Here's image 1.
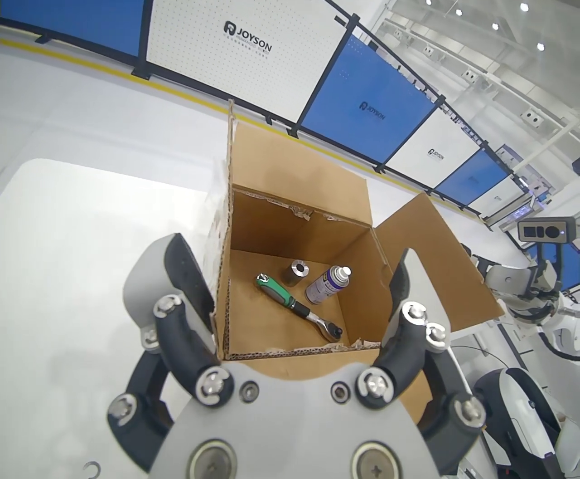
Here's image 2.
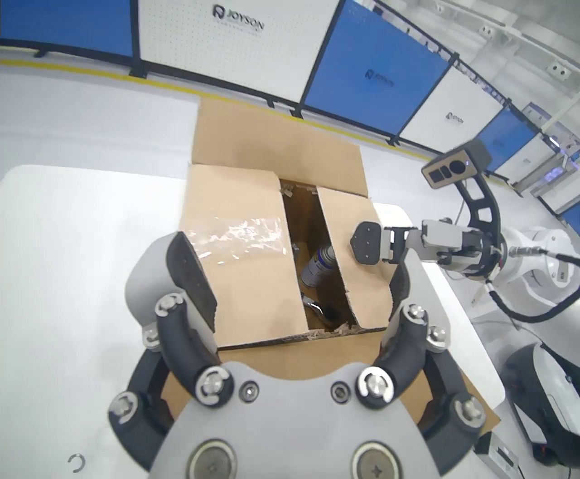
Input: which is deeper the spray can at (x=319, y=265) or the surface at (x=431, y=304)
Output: the spray can at (x=319, y=265)
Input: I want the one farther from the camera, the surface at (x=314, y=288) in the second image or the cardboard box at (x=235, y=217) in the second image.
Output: the surface at (x=314, y=288) in the second image
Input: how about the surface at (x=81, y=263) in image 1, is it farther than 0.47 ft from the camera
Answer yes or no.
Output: yes
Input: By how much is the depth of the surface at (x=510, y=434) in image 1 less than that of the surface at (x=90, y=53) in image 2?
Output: 1.4 ft
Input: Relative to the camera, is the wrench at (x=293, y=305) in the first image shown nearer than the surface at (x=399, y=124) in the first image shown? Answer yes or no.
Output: yes
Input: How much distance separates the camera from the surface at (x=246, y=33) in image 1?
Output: 5.6 ft
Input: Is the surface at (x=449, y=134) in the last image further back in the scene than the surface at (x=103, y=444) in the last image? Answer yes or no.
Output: yes
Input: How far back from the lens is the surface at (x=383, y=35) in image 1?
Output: 15.7 ft
